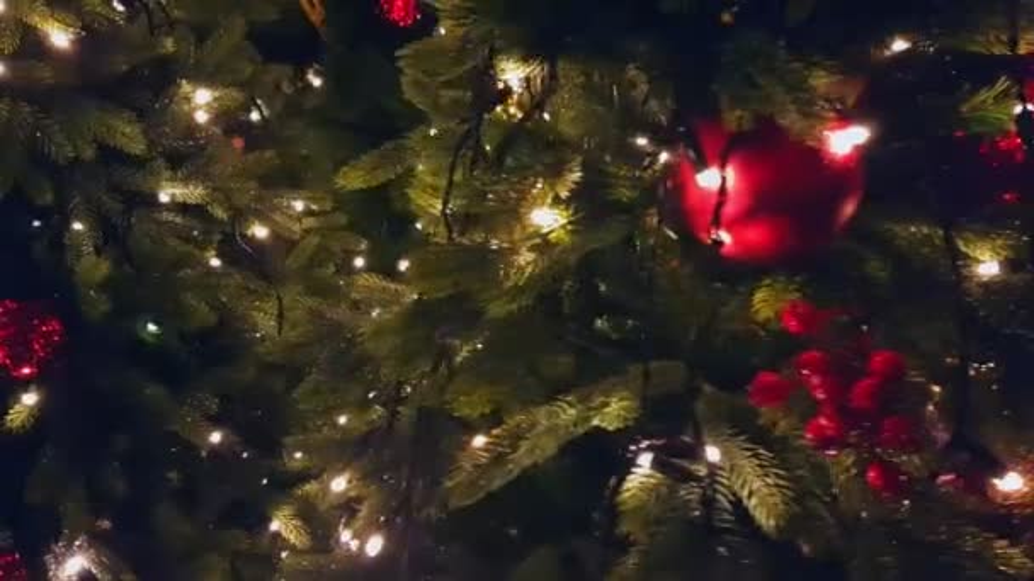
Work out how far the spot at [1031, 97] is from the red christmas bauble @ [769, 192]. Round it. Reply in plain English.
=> I'd say 0.17 m.
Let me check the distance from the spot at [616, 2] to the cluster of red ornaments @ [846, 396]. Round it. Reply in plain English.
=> That's roughly 0.27 m.
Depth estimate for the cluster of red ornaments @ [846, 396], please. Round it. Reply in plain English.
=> 0.95 m from the camera.
